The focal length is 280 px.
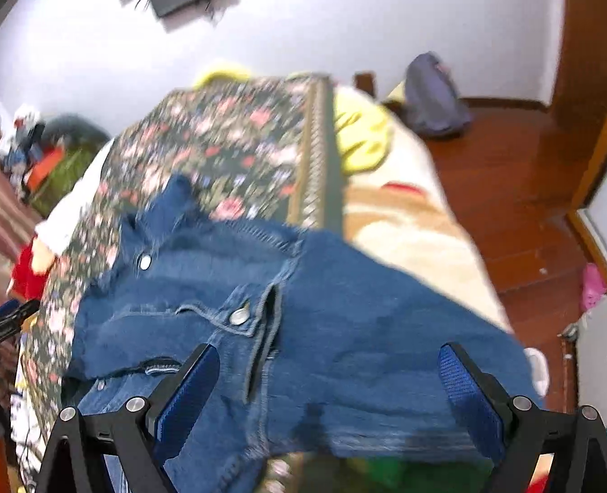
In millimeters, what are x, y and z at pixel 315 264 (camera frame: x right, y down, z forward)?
(11, 16, 247)

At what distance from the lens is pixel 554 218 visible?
0.80 metres

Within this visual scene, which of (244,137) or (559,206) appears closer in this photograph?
(244,137)

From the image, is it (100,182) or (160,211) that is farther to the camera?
(100,182)

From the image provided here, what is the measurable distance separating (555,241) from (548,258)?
10.7 centimetres

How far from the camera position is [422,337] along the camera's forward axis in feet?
0.64

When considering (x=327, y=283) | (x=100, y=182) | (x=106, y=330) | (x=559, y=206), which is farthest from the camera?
(x=559, y=206)

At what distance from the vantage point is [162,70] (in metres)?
1.18

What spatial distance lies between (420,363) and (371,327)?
0.05 m

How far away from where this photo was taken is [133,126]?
30.14 inches

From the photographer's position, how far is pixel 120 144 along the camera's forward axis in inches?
28.62

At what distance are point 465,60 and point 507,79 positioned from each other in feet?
1.19

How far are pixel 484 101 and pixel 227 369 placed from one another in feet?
6.46

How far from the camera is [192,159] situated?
45.1 cm

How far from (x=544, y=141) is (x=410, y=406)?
1779mm

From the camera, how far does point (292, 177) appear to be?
1.260ft

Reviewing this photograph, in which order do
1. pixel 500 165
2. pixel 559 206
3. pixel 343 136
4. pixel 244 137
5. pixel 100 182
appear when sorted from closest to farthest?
pixel 343 136
pixel 244 137
pixel 100 182
pixel 559 206
pixel 500 165

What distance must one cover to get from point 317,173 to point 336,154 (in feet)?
0.18

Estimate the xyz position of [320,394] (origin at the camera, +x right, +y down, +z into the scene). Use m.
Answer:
(0.011, 0.109, 0.185)

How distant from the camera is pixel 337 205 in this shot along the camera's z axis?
312mm

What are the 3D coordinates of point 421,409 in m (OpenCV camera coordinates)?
(0.083, 0.117, 0.161)

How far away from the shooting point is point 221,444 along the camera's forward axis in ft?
0.51

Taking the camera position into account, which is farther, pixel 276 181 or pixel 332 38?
pixel 332 38
